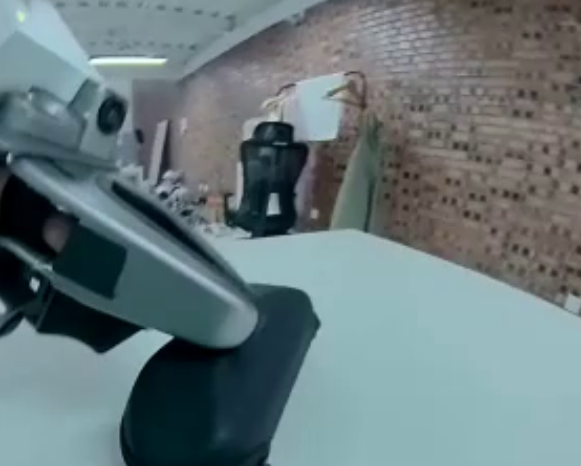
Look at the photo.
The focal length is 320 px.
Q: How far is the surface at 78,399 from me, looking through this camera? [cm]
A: 17.2cm
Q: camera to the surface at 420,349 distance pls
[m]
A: 0.254m
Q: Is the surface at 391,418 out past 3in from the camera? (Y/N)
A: Y
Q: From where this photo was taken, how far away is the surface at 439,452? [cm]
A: 14.4cm
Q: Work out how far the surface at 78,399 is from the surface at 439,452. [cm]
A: 24.1cm
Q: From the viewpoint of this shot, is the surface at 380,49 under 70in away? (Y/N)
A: N
